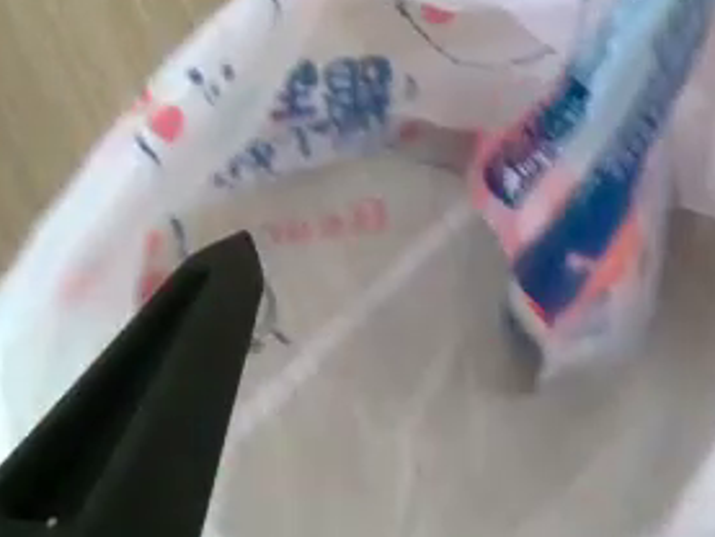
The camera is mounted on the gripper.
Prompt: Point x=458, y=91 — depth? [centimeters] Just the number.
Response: 36.1

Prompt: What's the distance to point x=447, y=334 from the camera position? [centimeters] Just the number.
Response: 37.0

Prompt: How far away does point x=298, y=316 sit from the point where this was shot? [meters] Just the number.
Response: 0.375

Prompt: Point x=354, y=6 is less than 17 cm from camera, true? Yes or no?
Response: no

